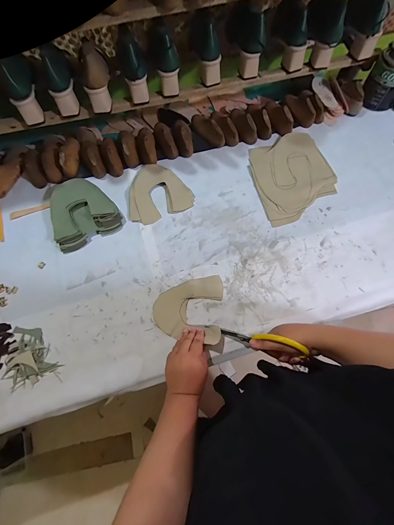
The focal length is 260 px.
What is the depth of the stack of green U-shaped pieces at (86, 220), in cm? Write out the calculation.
Endpoints: (53, 238), (118, 207)
Physical span ≈ 18.8 cm
Span in pixels = sqrt((118 - 53)^2 + (238 - 207)^2) = 72 px
Distance from the camera = focal length * physical span / span in pixels = 260 * 18.8 / 72 = 67.9 cm
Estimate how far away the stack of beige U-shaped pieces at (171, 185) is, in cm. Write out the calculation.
Endpoints: (128, 195), (194, 195)
Physical span ≈ 18.2 cm
Span in pixels = 194 - 128 = 66 px
Distance from the camera = focal length * physical span / span in pixels = 260 * 18.2 / 66 = 71.7 cm
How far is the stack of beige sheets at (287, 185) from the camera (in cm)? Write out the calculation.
Endpoints: (260, 146), (291, 223)
Physical span ≈ 23.1 cm
Span in pixels = sqrt((291 - 260)^2 + (223 - 146)^2) = 83 px
Distance from the camera = focal length * physical span / span in pixels = 260 * 23.1 / 83 = 72.4 cm
